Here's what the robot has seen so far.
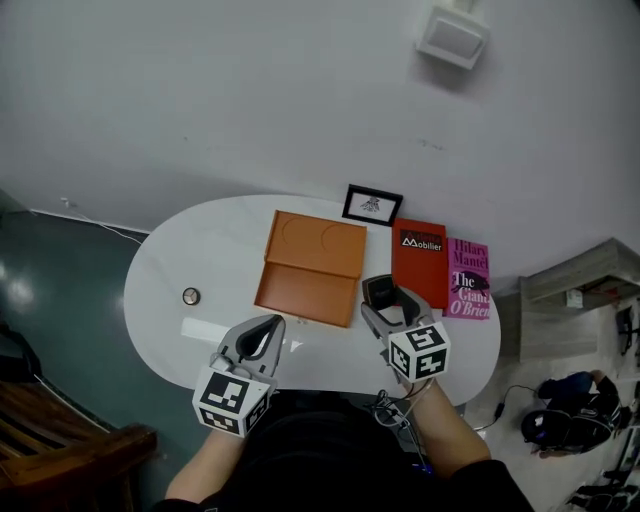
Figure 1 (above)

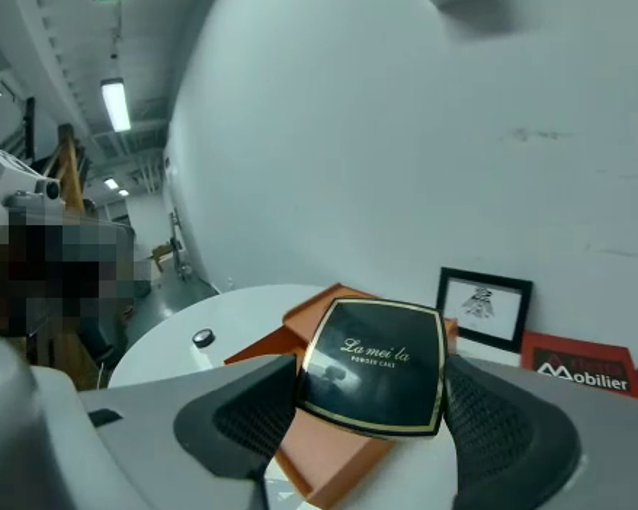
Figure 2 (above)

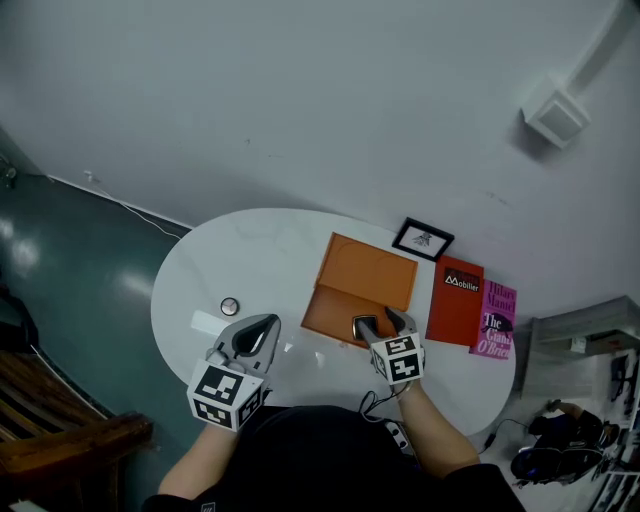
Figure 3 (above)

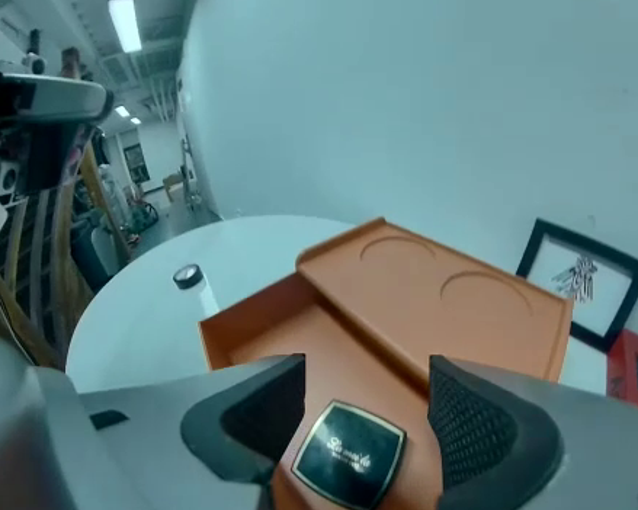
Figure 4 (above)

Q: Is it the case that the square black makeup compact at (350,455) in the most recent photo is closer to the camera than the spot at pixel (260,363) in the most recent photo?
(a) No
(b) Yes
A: (a)
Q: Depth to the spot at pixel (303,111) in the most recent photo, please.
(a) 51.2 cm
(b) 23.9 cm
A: (a)
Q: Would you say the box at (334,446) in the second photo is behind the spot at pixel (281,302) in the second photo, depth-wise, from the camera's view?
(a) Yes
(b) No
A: (b)
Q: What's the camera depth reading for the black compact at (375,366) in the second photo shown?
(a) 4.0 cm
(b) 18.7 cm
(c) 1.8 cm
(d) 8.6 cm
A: (d)
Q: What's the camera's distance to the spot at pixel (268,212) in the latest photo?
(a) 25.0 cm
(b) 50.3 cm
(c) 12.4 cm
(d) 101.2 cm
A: (d)
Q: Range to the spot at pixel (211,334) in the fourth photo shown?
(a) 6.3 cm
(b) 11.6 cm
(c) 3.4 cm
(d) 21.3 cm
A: (d)
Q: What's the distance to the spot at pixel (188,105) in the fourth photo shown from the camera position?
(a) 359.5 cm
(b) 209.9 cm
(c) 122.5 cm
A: (b)
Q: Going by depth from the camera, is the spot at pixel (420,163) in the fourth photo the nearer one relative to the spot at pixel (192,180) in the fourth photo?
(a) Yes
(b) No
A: (a)
